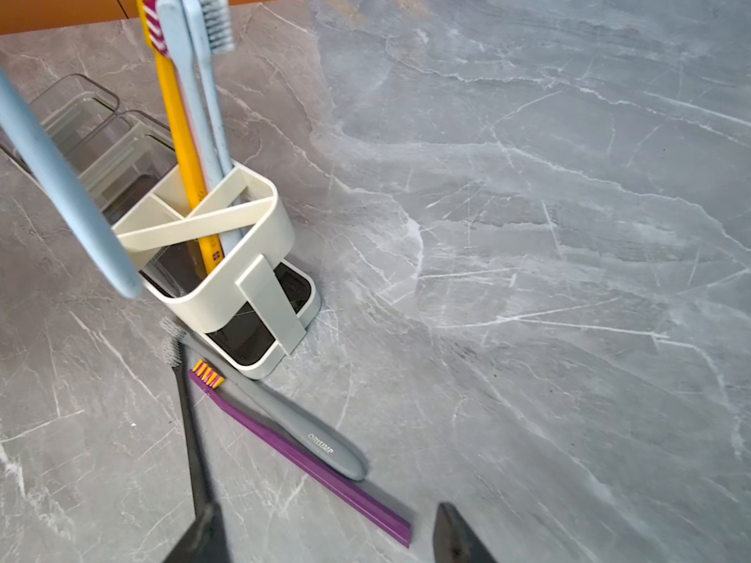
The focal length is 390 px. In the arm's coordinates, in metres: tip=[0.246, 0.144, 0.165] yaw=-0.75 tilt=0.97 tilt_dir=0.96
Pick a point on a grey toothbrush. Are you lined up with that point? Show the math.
Grey toothbrush: at (321, 444)
Where the gripper would land if lowered vertically: (381, 526)
Error right in the picture ≈ -0.036 m
Error up in the picture ≈ 0.043 m
Picture right, in the arm's axes = (cos(yaw), sin(yaw)) = (cos(-0.75), sin(-0.75)) = (0.732, -0.682)
Picture up, in the arm's axes = (-sin(yaw), cos(yaw)) = (0.682, 0.732)
Move = error right · picture right + error up · picture up = -0.036 · (0.732, -0.682) + 0.043 · (0.682, 0.732) = (0.003, 0.056) m
Target = tip + move = (0.246, 0.144) + (0.003, 0.056) = (0.249, 0.200) m
Length of the move = √(0.003² + 0.056²) = 0.056 m
Lined up (within 0.02 m)? 0.056 ≥ 0.02, so no
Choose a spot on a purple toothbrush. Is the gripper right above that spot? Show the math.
Purple toothbrush: at (363, 502)
Where the gripper would land if lowered vertically: (381, 526)
Error right in the picture ≈ -0.010 m
Error up in the picture ≈ 0.011 m
Picture right, in the arm's axes = (cos(yaw), sin(yaw)) = (cos(-0.75), sin(-0.75)) = (0.732, -0.682)
Picture up, in the arm's axes = (-sin(yaw), cos(yaw)) = (0.682, 0.732)
Move = error right · picture right + error up · picture up = -0.010 · (0.732, -0.682) + 0.011 · (0.682, 0.732) = (0.000, 0.015) m
Target = tip + move = (0.246, 0.144) + (0.000, 0.015) = (0.246, 0.159) m
Length of the move = √(0.000² + 0.015²) = 0.015 m
Lined up (within 0.02 m)? 0.015 < 0.02, so yes
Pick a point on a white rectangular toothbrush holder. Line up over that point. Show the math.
White rectangular toothbrush holder: at (217, 299)
Where the gripper would land if lowered vertically: (381, 526)
Error right in the picture ≈ -0.070 m
Error up in the picture ≈ 0.094 m
Picture right, in the arm's axes = (cos(yaw), sin(yaw)) = (cos(-0.75), sin(-0.75)) = (0.732, -0.682)
Picture up, in the arm's axes = (-sin(yaw), cos(yaw)) = (0.682, 0.732)
Move = error right · picture right + error up · picture up = -0.070 · (0.732, -0.682) + 0.094 · (0.682, 0.732) = (0.013, 0.117) m
Target = tip + move = (0.246, 0.144) + (0.013, 0.117) = (0.259, 0.261) m
Length of the move = √(0.013² + 0.117²) = 0.118 m
Lined up before moving (within 0.02 m)? 0.118 ≥ 0.02, so no
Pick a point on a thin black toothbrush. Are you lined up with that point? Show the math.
Thin black toothbrush: at (190, 433)
Where the gripper would land if lowered vertically: (381, 526)
Error right in the picture ≈ -0.128 m
Error up in the picture ≈ 0.053 m
Picture right, in the arm's axes = (cos(yaw), sin(yaw)) = (cos(-0.75), sin(-0.75)) = (0.732, -0.682)
Picture up, in the arm's axes = (-sin(yaw), cos(yaw)) = (0.682, 0.732)
Move = error right · picture right + error up · picture up = -0.128 · (0.732, -0.682) + 0.053 · (0.682, 0.732) = (-0.058, 0.126) m
Target = tip + move = (0.246, 0.144) + (-0.058, 0.126) = (0.188, 0.270) m
Length of the move = √((-0.058)² + 0.126²) = 0.139 m
Lined up (within 0.02 m)? 0.139 ≥ 0.02, so no
